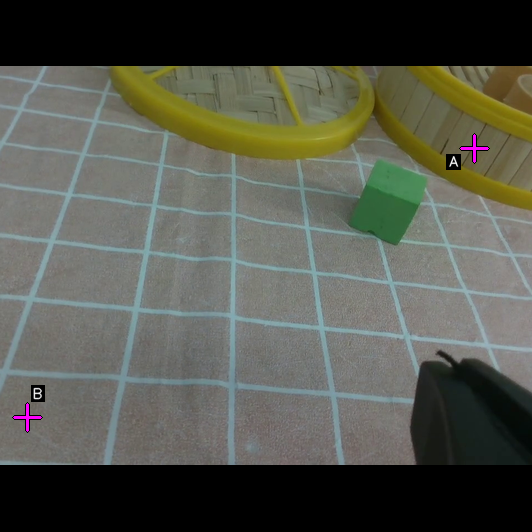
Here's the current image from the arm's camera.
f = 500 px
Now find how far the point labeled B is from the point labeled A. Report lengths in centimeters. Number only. 33.7
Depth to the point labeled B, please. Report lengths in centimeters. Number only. 20.0
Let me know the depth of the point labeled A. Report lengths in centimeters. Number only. 37.3
